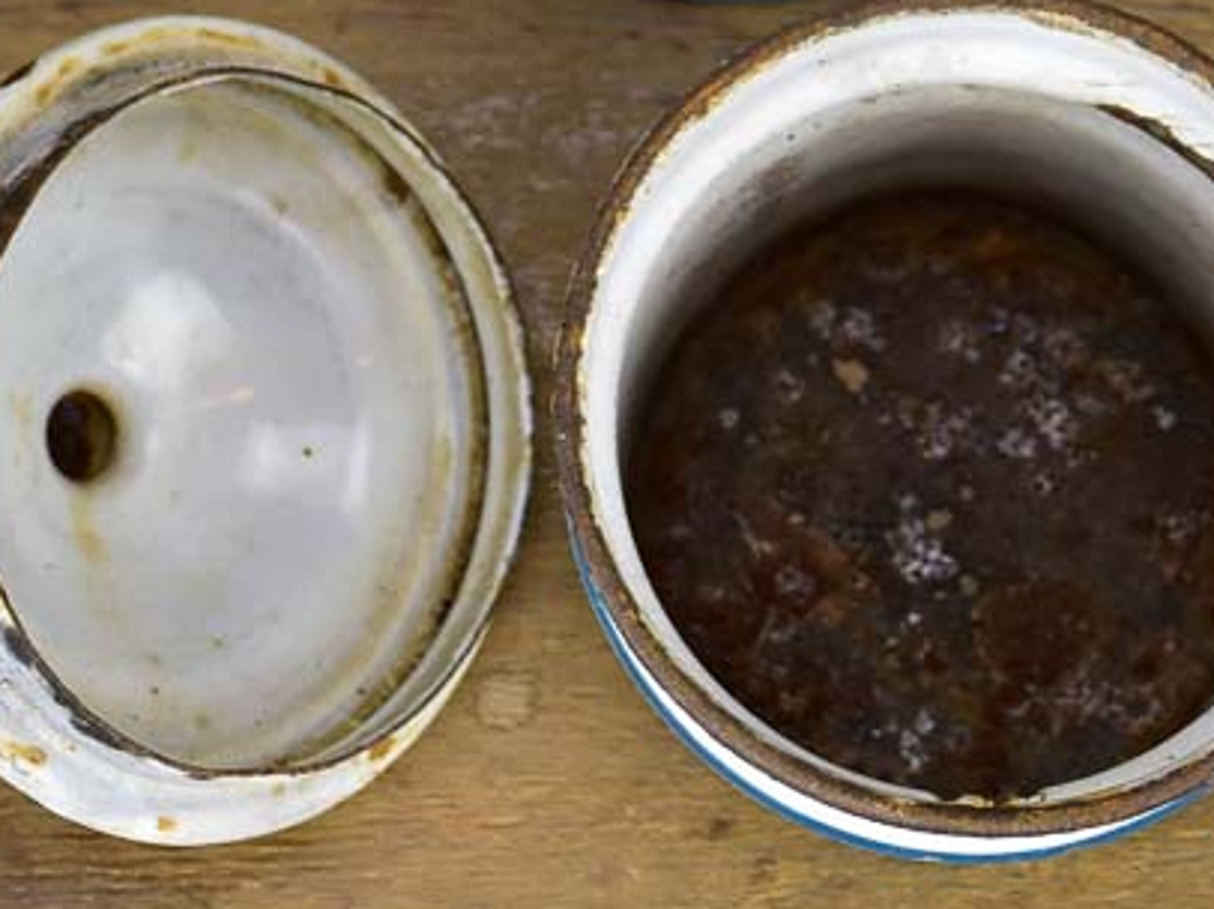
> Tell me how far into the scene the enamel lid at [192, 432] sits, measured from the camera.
711 millimetres
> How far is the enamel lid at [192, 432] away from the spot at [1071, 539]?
119 millimetres
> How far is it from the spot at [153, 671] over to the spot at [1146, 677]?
131 millimetres
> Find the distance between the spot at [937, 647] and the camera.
705 millimetres
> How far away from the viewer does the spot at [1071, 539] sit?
711 millimetres
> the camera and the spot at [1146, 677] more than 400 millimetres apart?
Yes
